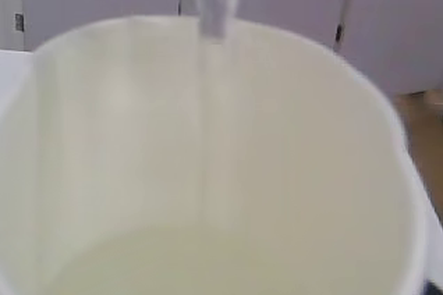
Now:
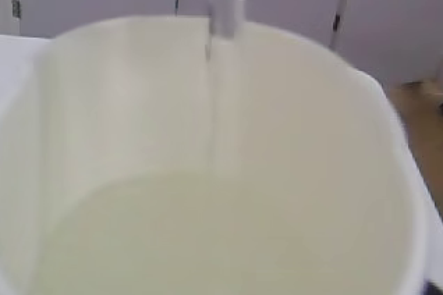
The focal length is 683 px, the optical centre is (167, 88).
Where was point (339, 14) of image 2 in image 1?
[341, 24]
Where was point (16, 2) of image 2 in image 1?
[19, 15]
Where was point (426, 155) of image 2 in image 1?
[430, 165]
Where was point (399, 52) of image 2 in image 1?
[401, 62]
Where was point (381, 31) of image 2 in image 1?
[383, 42]
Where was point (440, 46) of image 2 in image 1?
out of view
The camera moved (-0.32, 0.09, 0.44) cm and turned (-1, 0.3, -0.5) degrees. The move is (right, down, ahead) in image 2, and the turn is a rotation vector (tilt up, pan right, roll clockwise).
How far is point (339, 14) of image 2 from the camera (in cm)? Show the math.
Same point in image 1: (341, 24)
Lens distortion: small
Without the rotation = (341, 24) rotated by (1, -0.3, 0.5) degrees = (338, 14)
Parallax in x = 338 − 339 = -1 px, too small to triangulate
Depth by eye ≈ 172.2 cm
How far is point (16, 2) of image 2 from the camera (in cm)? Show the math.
Same point in image 1: (19, 15)
Lens distortion: small
Without the rotation = (19, 15) rotated by (1, -0.3, 0.5) degrees = (16, 2)
Parallax in x = 16 − 16 = 0 px, too small to triangulate
Depth by eye ≈ 155.4 cm
